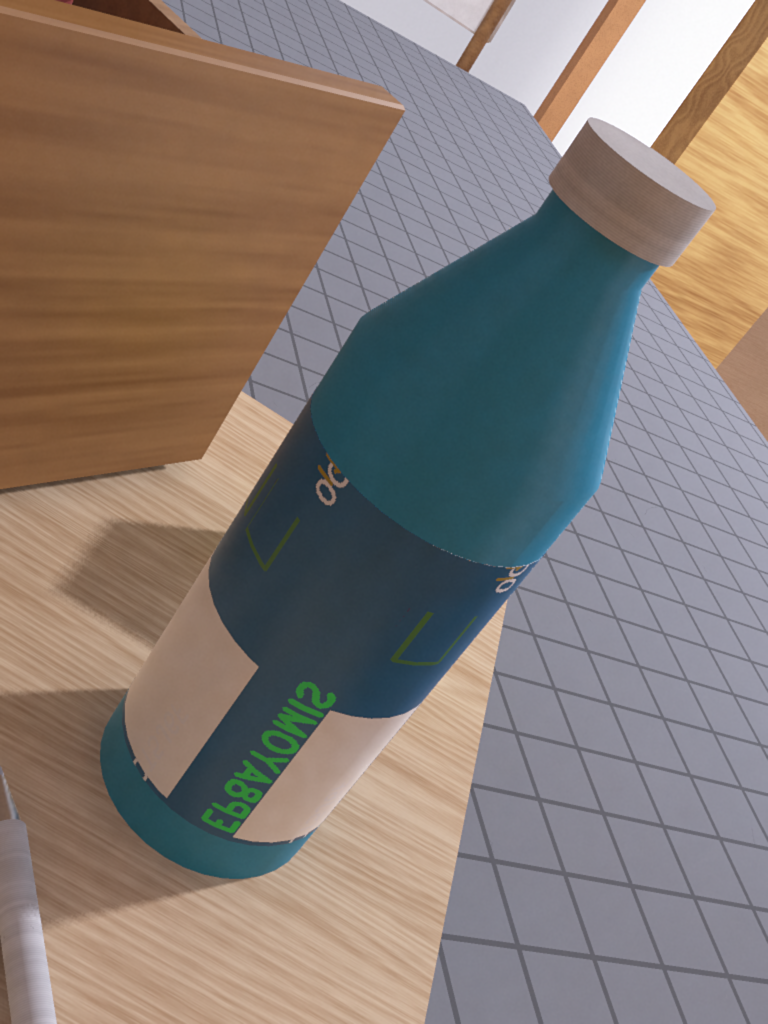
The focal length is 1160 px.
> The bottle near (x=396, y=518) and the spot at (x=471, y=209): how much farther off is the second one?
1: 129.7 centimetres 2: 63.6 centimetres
2
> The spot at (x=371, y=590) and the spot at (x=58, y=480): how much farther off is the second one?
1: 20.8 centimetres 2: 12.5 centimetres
2
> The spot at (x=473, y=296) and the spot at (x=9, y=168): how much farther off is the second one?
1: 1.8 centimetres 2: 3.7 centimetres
2
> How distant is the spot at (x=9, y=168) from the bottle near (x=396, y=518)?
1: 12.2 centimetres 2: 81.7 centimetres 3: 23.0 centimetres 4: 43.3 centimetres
1
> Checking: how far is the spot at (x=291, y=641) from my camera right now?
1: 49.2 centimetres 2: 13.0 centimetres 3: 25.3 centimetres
3
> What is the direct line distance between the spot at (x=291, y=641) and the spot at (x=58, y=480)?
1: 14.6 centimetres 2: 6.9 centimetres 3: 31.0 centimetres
1
